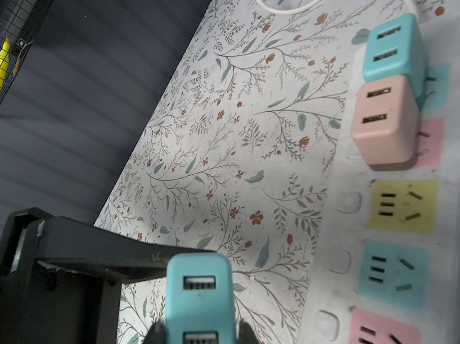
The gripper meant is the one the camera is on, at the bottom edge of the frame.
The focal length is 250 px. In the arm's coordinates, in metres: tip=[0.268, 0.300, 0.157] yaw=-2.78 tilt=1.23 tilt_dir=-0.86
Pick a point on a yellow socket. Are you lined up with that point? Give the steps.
Yellow socket: at (402, 206)
Going straight down, the gripper lands at: (198, 336)
Offset right in the picture ≈ 0.074 m
Offset up in the picture ≈ 0.072 m
Picture right, in the arm's axes = (cos(yaw), sin(yaw)) = (cos(-2.78), sin(-2.78)) = (-0.935, -0.354)
Picture up, in the arm's axes = (-sin(yaw), cos(yaw)) = (0.354, -0.935)
Move = offset right × picture right + offset up × picture up = 0.074 × (-0.935, -0.354) + 0.072 × (0.354, -0.935) = (-0.044, -0.094) m
New position = tip + move = (0.268, 0.300) + (-0.044, -0.094) = (0.224, 0.206) m
Length of the move = √((-0.044)² + (-0.094)²) = 0.104 m
Lined up (within 0.02 m)? 0.104 ≥ 0.02, so no
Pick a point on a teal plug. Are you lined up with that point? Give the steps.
Teal plug: at (200, 308)
Going straight down, the gripper lands at: (198, 336)
Offset right in the picture ≈ 0.009 m
Offset up in the picture ≈ 0.006 m
Picture right, in the arm's axes = (cos(yaw), sin(yaw)) = (cos(-2.78), sin(-2.78)) = (-0.935, -0.354)
Picture up, in the arm's axes = (-sin(yaw), cos(yaw)) = (0.354, -0.935)
Move = offset right × picture right + offset up × picture up = 0.009 × (-0.935, -0.354) + 0.006 × (0.354, -0.935) = (-0.006, -0.009) m
New position = tip + move = (0.268, 0.300) + (-0.006, -0.009) = (0.262, 0.291) m
Length of the move = √((-0.006)² + (-0.009)²) = 0.011 m
Lined up (within 0.02 m)? 0.011 < 0.02, so yes
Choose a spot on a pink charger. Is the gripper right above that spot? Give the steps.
Pink charger: at (385, 119)
Going straight down, the gripper lands at: (198, 336)
Offset right in the picture ≈ 0.087 m
Offset up in the picture ≈ 0.104 m
Picture right, in the arm's axes = (cos(yaw), sin(yaw)) = (cos(-2.78), sin(-2.78)) = (-0.935, -0.354)
Picture up, in the arm's axes = (-sin(yaw), cos(yaw)) = (0.354, -0.935)
Move = offset right × picture right + offset up × picture up = 0.087 × (-0.935, -0.354) + 0.104 × (0.354, -0.935) = (-0.045, -0.128) m
New position = tip + move = (0.268, 0.300) + (-0.045, -0.128) = (0.223, 0.172) m
Length of the move = √((-0.045)² + (-0.128)²) = 0.136 m
Lined up (within 0.02 m)? 0.136 ≥ 0.02, so no
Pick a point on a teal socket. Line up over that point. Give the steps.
Teal socket: at (392, 275)
Going straight down, the gripper lands at: (198, 336)
Offset right in the picture ≈ 0.054 m
Offset up in the picture ≈ 0.035 m
Picture right, in the arm's axes = (cos(yaw), sin(yaw)) = (cos(-2.78), sin(-2.78)) = (-0.935, -0.354)
Picture up, in the arm's axes = (-sin(yaw), cos(yaw)) = (0.354, -0.935)
Move = offset right × picture right + offset up × picture up = 0.054 × (-0.935, -0.354) + 0.035 × (0.354, -0.935) = (-0.038, -0.052) m
New position = tip + move = (0.268, 0.300) + (-0.038, -0.052) = (0.230, 0.248) m
Length of the move = √((-0.038)² + (-0.052)²) = 0.064 m
Lined up before moving (within 0.02 m)? 0.064 ≥ 0.02, so no
